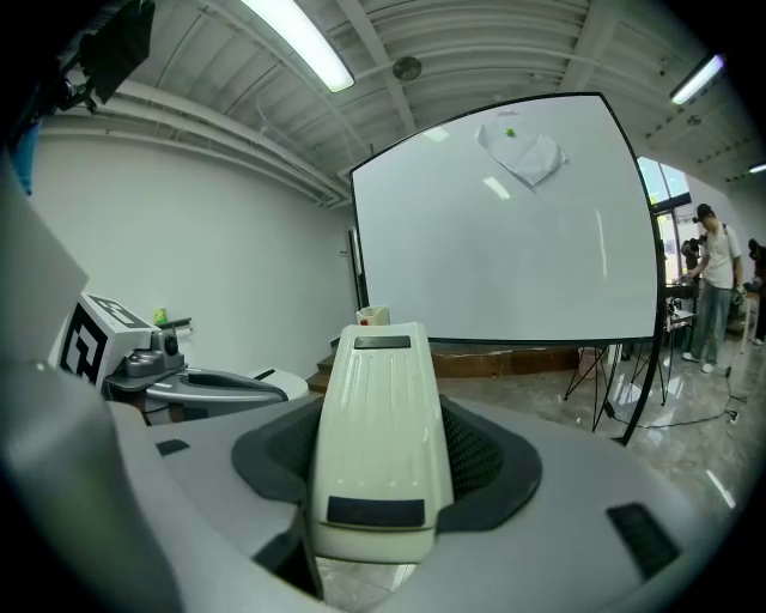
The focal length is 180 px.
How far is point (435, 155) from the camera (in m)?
0.589
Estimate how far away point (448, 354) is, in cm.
187.0
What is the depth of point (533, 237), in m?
0.466
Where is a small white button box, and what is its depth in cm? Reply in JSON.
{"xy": [374, 316], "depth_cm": 78.3}
